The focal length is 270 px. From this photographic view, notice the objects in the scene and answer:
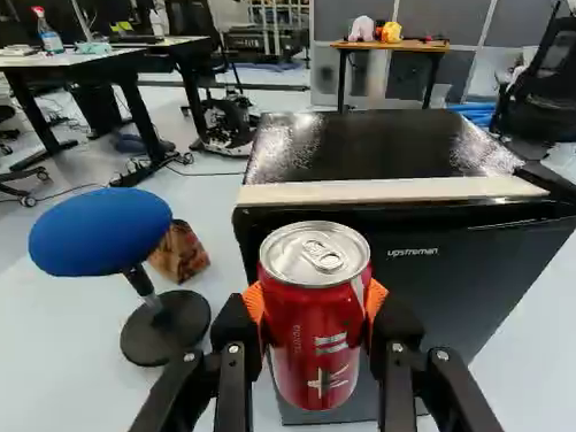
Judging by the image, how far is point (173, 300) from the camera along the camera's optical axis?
3.665 ft

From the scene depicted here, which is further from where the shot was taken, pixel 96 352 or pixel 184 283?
pixel 184 283

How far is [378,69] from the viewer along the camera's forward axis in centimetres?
304.8

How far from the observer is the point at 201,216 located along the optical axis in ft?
5.787

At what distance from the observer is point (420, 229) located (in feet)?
1.127

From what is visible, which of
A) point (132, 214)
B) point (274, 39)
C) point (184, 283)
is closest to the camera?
point (132, 214)

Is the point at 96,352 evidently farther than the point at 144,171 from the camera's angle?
No

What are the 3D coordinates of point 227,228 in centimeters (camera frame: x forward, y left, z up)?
(164.8, 34.9, -7.8)

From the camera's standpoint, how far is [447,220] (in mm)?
344

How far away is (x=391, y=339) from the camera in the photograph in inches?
5.06

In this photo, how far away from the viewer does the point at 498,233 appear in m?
0.345

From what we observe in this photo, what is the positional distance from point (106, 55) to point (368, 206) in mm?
1849

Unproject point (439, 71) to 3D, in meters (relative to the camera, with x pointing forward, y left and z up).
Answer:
(2.861, -1.597, 1.510)

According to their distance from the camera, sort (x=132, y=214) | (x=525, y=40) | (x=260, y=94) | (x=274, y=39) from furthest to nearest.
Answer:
(x=274, y=39) > (x=260, y=94) > (x=525, y=40) > (x=132, y=214)

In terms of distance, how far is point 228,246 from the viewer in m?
1.514

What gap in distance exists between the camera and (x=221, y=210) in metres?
1.804

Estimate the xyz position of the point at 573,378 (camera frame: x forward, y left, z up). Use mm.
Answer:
(815, -997, -568)

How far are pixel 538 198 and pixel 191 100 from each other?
2.508 meters

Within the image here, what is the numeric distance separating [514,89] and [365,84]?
1.779 m

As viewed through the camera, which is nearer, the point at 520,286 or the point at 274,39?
the point at 520,286

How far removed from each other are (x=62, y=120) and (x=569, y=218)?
4.614 m

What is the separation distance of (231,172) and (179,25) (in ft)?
4.283

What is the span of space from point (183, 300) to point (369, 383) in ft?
2.603
